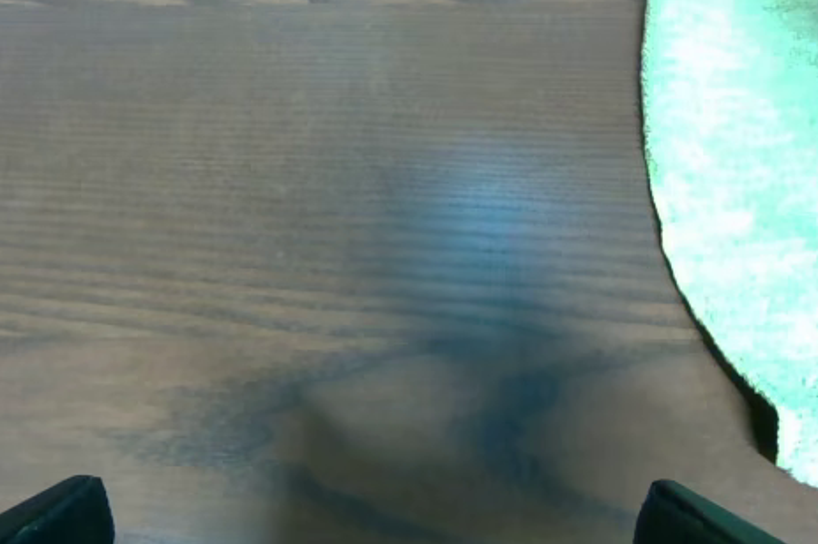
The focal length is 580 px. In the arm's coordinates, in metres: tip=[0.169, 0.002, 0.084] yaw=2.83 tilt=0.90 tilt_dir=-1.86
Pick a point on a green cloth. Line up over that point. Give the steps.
Green cloth: pixel (785, 66)
Going straight down, the gripper lands at: (368, 540)
Offset right in the picture ≈ 0.186 m
Offset up in the picture ≈ 0.201 m
Picture right, in the arm's axes = (cos(yaw), sin(yaw)) = (cos(2.83), sin(2.83)) = (-0.952, 0.307)
Picture up, in the arm's axes = (-sin(yaw), cos(yaw)) = (-0.307, -0.952)
Move = offset right · picture right + offset up · picture up = 0.186 · (-0.952, 0.307) + 0.201 · (-0.307, -0.952) = (-0.239, -0.134) m
New position = tip + move = (0.169, 0.002) + (-0.239, -0.134) = (-0.070, -0.132) m
Distance to move = √((-0.239)² + (-0.134)²) = 0.274 m
Already lined up (within 0.02 m)? 0.274 ≥ 0.02, so no
